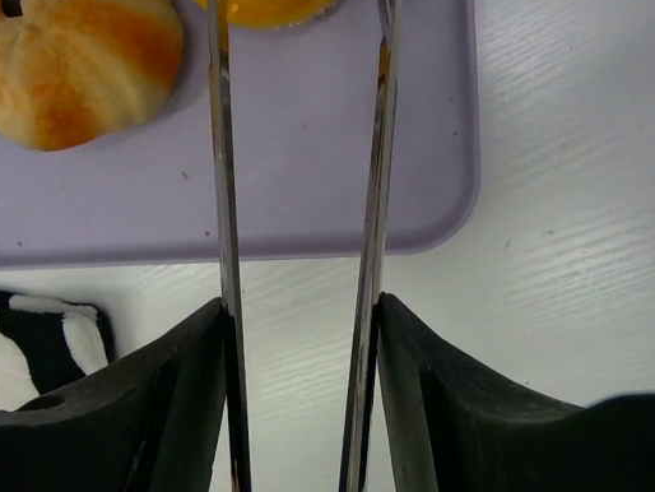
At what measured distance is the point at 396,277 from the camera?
249 millimetres

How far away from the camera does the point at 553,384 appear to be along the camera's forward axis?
0.804 ft

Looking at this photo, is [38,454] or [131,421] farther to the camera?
[131,421]

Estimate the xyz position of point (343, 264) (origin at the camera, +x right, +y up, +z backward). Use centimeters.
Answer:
(0.8, -0.9, -25.4)

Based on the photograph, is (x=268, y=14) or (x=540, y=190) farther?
(x=540, y=190)

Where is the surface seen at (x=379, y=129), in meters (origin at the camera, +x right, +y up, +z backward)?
(0.023, 0.053, -0.227)

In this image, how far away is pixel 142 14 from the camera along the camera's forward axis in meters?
0.200

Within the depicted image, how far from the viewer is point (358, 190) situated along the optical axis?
24.0 cm

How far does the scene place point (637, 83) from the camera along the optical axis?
0.205 metres

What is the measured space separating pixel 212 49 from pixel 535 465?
0.729 ft

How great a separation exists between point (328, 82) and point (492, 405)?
0.617 ft

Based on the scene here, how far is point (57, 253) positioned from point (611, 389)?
0.993ft

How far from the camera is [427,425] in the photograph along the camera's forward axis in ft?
0.258

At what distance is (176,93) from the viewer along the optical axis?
0.809 feet

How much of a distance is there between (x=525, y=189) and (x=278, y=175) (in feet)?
0.377

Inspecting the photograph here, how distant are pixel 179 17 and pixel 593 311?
231 millimetres

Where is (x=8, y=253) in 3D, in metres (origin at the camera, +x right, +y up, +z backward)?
(-0.192, -0.004, -0.298)

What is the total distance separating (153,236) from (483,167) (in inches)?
6.81

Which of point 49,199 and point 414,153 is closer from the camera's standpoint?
point 414,153

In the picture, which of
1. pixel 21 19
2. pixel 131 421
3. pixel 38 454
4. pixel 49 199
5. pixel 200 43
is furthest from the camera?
pixel 49 199

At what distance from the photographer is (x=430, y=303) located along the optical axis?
0.249 meters

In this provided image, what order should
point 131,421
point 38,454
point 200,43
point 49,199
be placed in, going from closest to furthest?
point 38,454 → point 131,421 → point 200,43 → point 49,199

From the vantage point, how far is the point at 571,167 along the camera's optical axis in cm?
21.9
